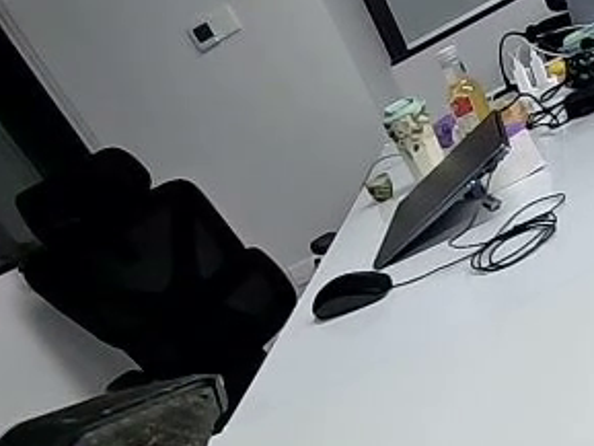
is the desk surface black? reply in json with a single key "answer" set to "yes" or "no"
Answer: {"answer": "no"}
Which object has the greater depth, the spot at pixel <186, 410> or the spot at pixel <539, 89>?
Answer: spot at pixel <539, 89>
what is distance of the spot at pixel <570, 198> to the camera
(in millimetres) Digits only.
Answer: 710
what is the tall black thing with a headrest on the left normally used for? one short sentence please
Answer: it's a chair, used for sitting on.
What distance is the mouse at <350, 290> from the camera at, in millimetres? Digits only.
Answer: 765
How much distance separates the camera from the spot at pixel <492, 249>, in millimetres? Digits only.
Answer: 682
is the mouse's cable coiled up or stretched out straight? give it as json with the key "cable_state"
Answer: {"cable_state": "coiled"}
